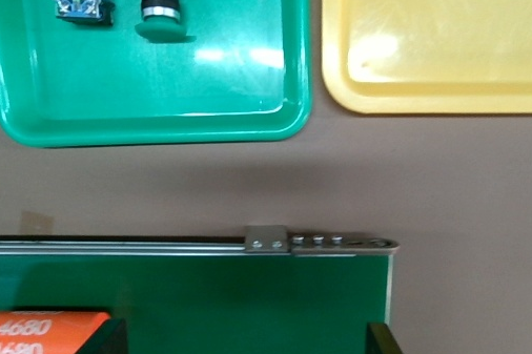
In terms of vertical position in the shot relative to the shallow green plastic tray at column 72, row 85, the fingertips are further down.
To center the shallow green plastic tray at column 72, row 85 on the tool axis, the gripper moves 161 millimeters to the left and 122 millimeters up.
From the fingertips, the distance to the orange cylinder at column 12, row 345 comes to 217 millimeters.
